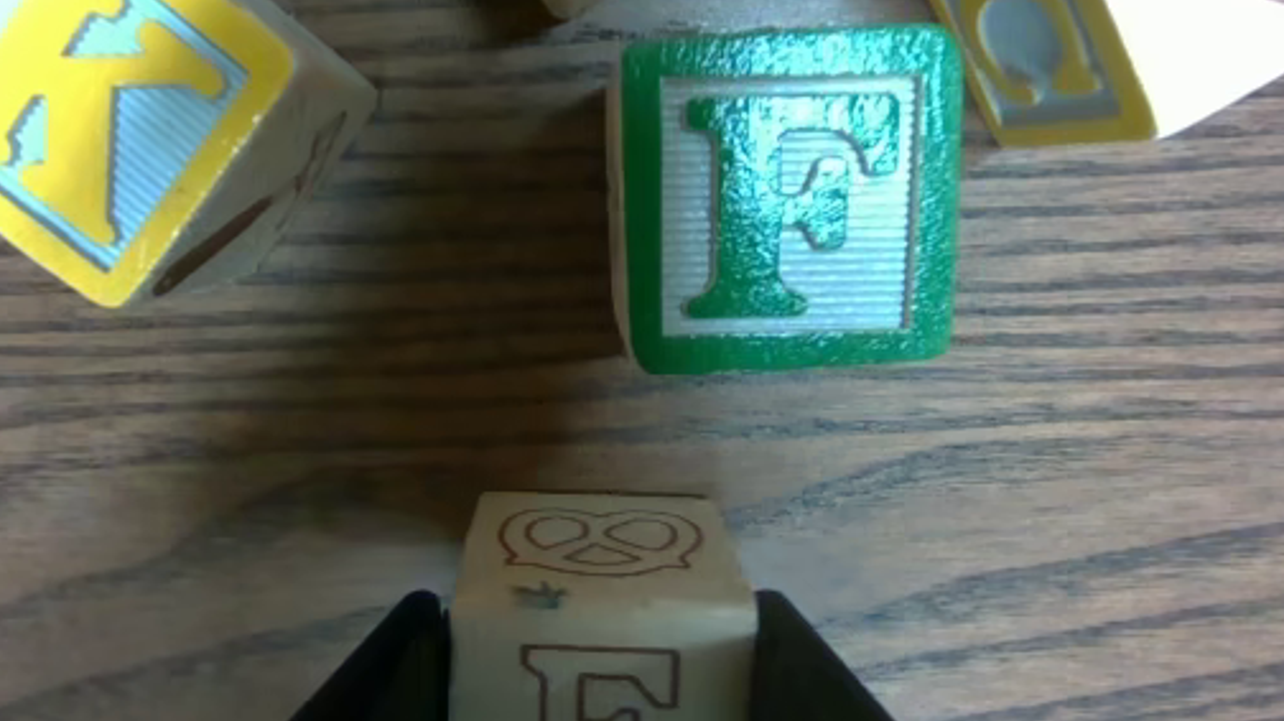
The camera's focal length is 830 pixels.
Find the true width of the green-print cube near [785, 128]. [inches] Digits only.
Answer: 1.2
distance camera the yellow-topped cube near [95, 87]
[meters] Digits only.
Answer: 0.071
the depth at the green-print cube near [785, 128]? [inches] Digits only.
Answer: 2.8
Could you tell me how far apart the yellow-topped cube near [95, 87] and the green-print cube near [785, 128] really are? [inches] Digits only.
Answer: 2.3
